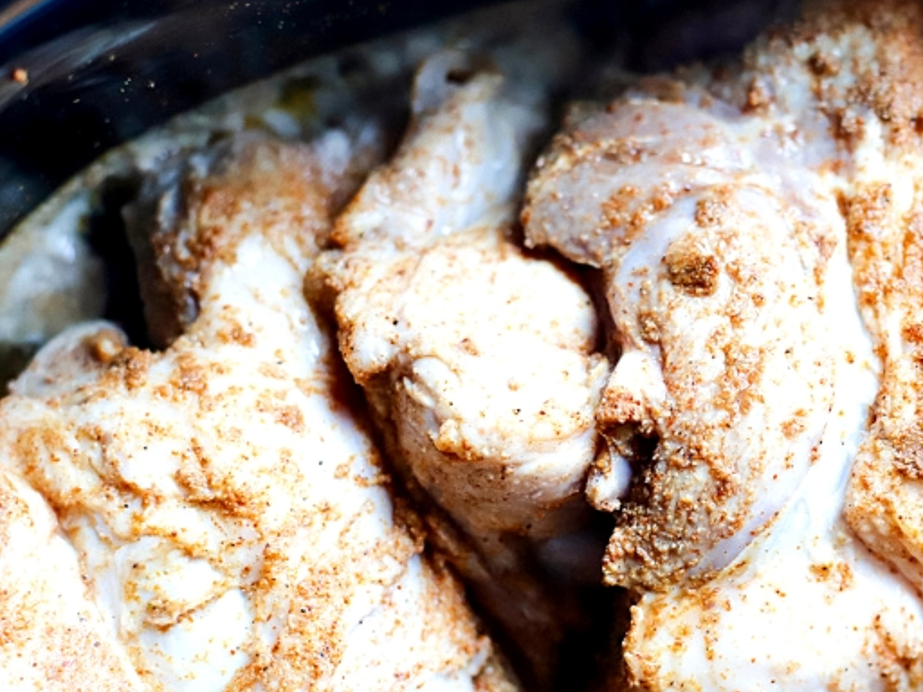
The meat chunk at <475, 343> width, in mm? about 46 mm
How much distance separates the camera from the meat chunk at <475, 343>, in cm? about 37.1 cm
